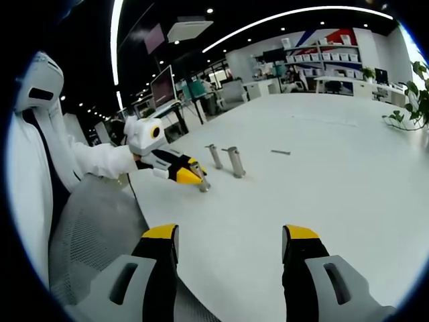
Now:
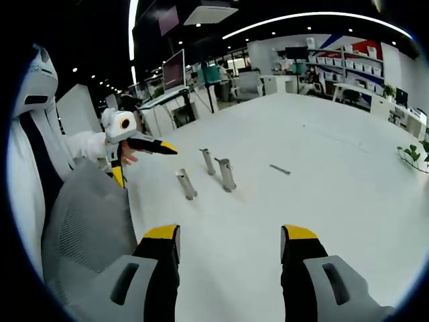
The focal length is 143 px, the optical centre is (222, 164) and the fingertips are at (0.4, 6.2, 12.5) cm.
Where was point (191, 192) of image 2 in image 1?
[204, 185]
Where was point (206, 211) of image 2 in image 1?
[218, 200]
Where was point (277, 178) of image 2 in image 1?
[280, 160]
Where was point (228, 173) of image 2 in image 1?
[237, 159]
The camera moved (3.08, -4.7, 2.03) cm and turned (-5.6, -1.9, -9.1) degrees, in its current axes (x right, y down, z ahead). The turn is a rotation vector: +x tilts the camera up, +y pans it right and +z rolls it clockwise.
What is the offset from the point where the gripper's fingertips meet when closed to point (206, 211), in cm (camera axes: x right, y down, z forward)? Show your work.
Same point in image 1: (218, 200)
Lens distortion: too large to triangulate
Estimated depth ≈ 24.4 cm
Right of the camera ≈ -2.9 cm
Down from the camera ≈ 8.3 cm
Offset = (right, down, depth) − fingertips = (-2.9, 8.3, 24.4) − (0.4, 6.2, 12.5) = (-3.3, 2.1, 11.9) cm
Would the fingertips close on that exact spot? no
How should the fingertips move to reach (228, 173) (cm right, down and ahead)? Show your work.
Same point in image 1: (237, 159)
Lens distortion: small
With the camera's turn undone = (237, 159) rotated by (5.6, 1.9, 9.1) degrees = (244, 148)
Shift in y = 148 − 173 = -25 px
Pixels from centre = 148 − 164 = -16 px
Depth = (focal length × move down − pixels from centre × move ahead) / shift = (143 × (-4.7) − (-16) × 2.03) / (-25) = (-672.1 − (-32.48)) / (-25) = -639.62 / (-25) = 25.6 cm
Right of the camera = (x − centre x) × depth / focal length = (228 − 222) × 25.6 / 143 = 1.1 cm
Down from the camera = (y − centre y) × depth / focal length = (173 − 164) × 25.6 / 143 = 1.6 cm
Offset = (right, down, depth) − fingertips = (1.1, 1.6, 25.6) − (0.4, 6.2, 12.5) = (0.7, -4.6, 13.1) cm
Would the fingertips close on that exact spot? no
